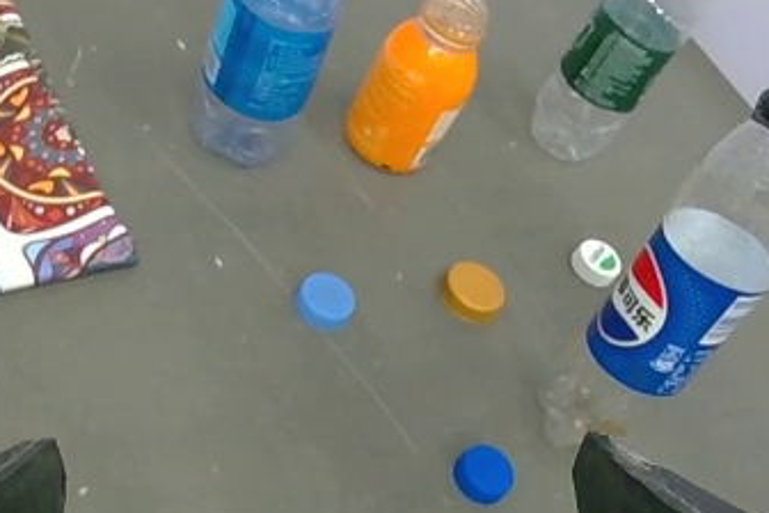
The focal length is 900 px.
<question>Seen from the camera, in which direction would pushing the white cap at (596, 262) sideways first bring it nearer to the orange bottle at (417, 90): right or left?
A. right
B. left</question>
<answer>B</answer>
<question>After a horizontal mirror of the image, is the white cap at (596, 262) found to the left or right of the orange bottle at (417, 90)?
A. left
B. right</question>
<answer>A</answer>
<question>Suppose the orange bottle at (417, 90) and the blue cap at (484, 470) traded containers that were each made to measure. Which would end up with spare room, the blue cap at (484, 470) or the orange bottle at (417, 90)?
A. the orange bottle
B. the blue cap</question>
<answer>B</answer>
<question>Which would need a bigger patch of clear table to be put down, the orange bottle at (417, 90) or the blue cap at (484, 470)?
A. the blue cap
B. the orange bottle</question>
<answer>B</answer>
